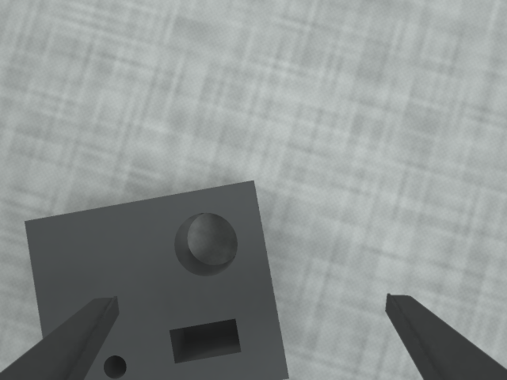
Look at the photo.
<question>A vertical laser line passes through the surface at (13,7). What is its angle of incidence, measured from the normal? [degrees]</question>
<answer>0</answer>
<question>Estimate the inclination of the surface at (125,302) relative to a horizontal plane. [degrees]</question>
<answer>0</answer>
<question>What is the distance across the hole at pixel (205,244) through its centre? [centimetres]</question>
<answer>3</answer>
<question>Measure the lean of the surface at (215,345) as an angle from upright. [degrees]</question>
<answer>0</answer>
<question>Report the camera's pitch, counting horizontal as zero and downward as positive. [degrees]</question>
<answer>88</answer>
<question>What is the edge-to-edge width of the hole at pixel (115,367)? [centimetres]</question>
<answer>1</answer>
